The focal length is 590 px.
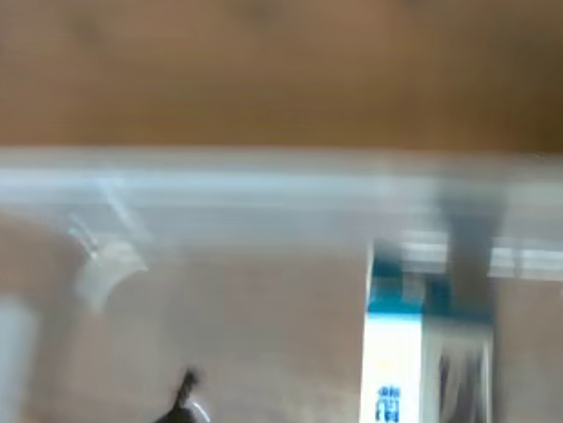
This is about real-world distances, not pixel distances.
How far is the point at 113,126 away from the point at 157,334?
0.129m

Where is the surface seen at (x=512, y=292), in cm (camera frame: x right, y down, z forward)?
(10.5, 3.7, 25.5)

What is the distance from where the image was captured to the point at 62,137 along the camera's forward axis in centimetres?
39.0

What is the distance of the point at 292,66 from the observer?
1.099 ft

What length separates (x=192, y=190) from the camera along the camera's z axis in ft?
1.042

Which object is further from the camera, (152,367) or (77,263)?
(77,263)

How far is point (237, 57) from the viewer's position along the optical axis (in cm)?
35.2

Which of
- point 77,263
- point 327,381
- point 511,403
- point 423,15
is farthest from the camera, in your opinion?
point 77,263

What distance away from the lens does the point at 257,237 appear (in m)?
0.317

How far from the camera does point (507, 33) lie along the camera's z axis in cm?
28.8

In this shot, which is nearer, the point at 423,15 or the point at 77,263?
the point at 423,15

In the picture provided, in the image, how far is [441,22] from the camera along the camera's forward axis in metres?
0.304

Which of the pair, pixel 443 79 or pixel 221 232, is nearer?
pixel 443 79

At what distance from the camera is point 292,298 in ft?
0.982

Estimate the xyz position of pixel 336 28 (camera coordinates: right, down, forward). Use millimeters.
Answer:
(31, -101, 330)

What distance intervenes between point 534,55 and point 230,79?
16.8cm

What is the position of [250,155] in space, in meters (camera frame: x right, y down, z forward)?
(-0.015, -0.030, 0.331)

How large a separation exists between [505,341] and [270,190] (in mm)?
141

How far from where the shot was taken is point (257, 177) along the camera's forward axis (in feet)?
1.061

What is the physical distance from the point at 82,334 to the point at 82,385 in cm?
2.7

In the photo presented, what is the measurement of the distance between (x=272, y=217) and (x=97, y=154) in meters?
0.123

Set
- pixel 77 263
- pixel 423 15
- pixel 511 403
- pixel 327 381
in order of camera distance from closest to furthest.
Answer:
pixel 511 403 → pixel 327 381 → pixel 423 15 → pixel 77 263

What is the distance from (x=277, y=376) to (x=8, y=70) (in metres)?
0.275
